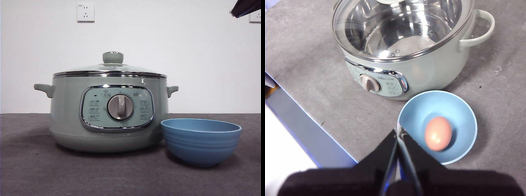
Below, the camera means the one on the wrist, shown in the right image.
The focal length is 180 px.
1. how wide would u say the brown egg at pixel <438, 133> is
Use meters. A rough figure will do.
0.04 m
2. Compare the depth of the lid at pixel <399, 28> and the plate at pixel <463, 107>. Which is farther?
The lid
3. What's the depth to the steamer at pixel <428, 69> (meters)? A rough figure will do.
0.28 m
